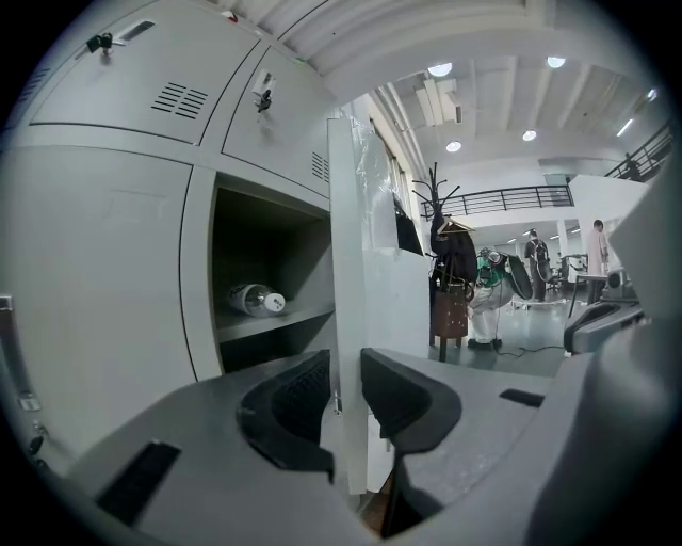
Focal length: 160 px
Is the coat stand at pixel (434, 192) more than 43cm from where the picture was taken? Yes.
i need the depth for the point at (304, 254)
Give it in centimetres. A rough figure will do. About 46cm.
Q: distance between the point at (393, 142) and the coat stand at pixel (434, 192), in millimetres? ~3971mm
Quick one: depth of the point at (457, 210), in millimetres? Estimated at 4731mm.
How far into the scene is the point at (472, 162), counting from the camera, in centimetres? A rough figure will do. Roughly 404cm from the viewpoint.
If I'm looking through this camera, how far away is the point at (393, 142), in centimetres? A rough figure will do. It's 363cm away.
